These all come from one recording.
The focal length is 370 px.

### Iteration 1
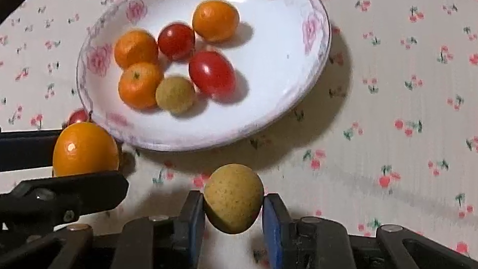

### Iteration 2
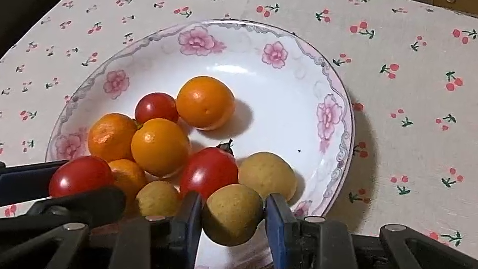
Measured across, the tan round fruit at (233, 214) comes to 21 mm.
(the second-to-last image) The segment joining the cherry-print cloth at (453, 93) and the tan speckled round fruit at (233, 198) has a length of 189 mm.
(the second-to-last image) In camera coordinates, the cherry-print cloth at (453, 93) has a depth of 233 mm.
